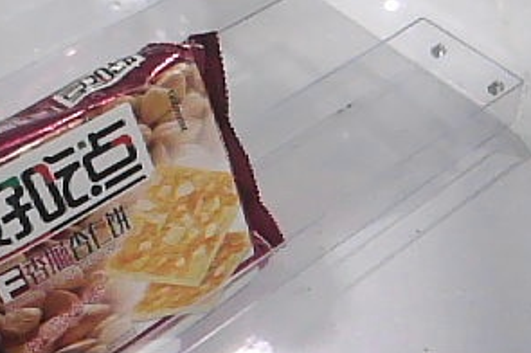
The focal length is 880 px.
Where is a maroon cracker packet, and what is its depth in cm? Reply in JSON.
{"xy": [90, 220], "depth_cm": 35.4}
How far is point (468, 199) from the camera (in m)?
0.480
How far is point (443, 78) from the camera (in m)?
0.543
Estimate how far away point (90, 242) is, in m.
0.357
